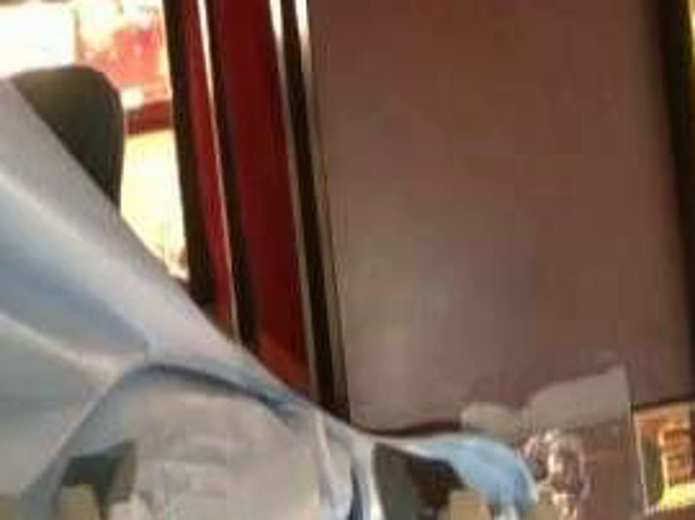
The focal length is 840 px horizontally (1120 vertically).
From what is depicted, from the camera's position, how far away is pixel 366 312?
28.2 cm

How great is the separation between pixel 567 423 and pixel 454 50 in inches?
4.00

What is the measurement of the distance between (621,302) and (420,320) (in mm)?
71

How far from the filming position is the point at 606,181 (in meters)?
0.303

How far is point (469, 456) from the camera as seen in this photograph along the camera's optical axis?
0.271 m

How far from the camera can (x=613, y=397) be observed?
0.992 feet

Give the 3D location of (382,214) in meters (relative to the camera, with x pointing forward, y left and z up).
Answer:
(0.284, -0.010, 0.012)

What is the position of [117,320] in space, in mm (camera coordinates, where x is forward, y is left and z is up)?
(243, 69, -13)

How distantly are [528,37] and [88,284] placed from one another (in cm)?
16.1

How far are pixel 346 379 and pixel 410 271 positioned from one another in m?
0.035

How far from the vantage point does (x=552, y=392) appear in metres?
0.297

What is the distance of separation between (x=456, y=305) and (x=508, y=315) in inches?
0.71

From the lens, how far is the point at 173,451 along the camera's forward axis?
0.239 metres

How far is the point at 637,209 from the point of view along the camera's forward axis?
0.306 metres

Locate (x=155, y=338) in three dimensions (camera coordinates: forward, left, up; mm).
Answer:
(246, 57, -17)

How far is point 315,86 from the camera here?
0.280 meters

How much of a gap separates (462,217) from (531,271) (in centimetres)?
2.8

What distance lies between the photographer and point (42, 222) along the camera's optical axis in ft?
0.771
